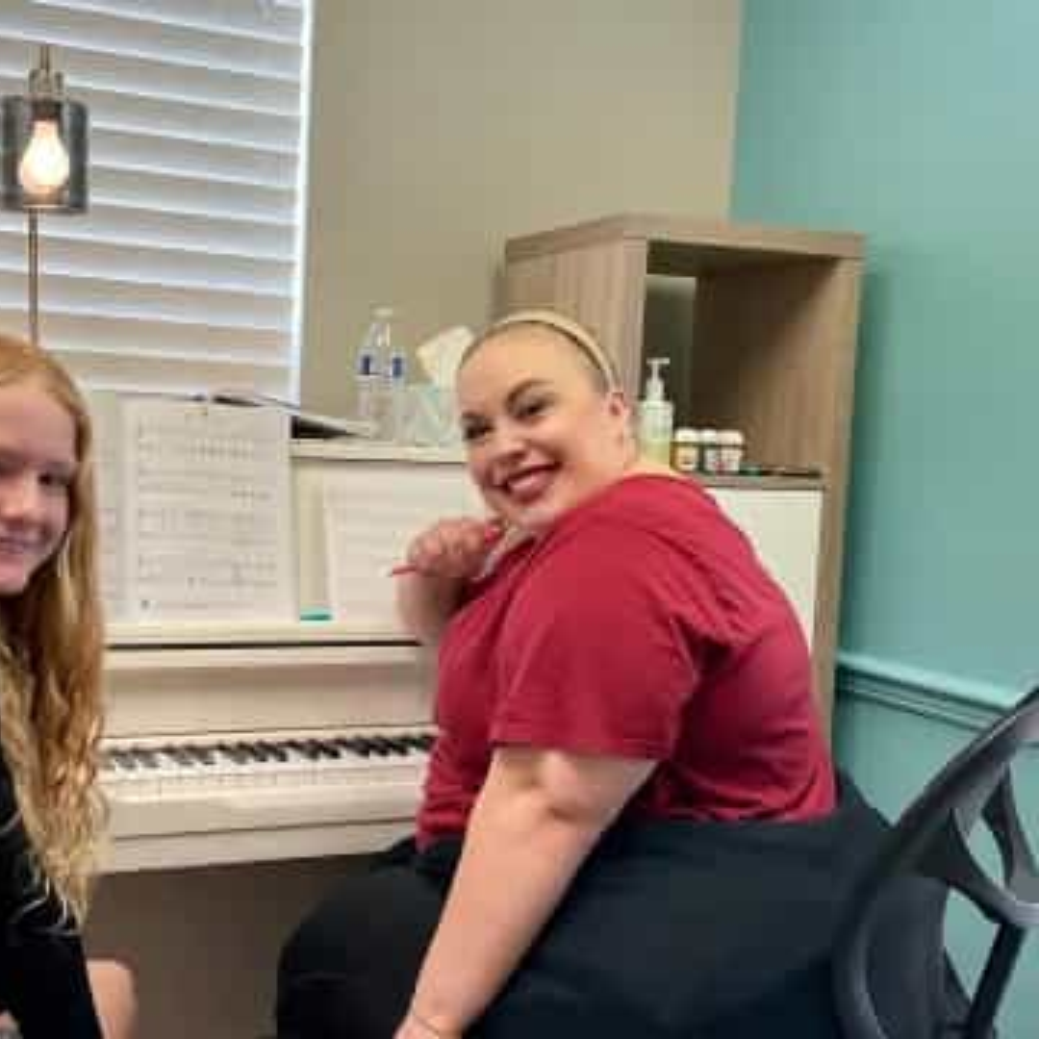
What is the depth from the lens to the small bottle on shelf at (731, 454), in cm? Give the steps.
Edge pixels: (731, 429), (731, 474)
Actual size across the view ≈ 7.8 cm
Size in pixels = 474 - 429 = 45 px
Focal length ≈ 1390 px
Distance from the camera = focal length × actual size / size in pixels = 1390 × 7.8 / 45 = 240.9 cm
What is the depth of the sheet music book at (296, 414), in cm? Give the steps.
Edge pixels: (209, 393), (363, 437)
Actual size across the view ≈ 23.6 cm
Size in pixels = √((363 - 209)² + (437 - 393)²) = 160 px
Distance from the camera = focal length × actual size / size in pixels = 1390 × 23.6 / 160 = 205.0 cm
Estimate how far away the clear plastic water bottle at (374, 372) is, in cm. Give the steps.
Edge pixels: (381, 307), (375, 436)
Actual size across the view ≈ 22.5 cm
Size in pixels = √((381 - 375)² + (436 - 307)²) = 129 px
Distance from the camera = focal length × actual size / size in pixels = 1390 × 22.5 / 129 = 242.4 cm
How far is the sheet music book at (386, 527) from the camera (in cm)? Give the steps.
Edge pixels: (398, 462), (398, 633)
Actual size across the view ≈ 24.9 cm
Size in pixels = 633 - 462 = 171 px
Distance from the camera = focal length × actual size / size in pixels = 1390 × 24.9 / 171 = 202.4 cm
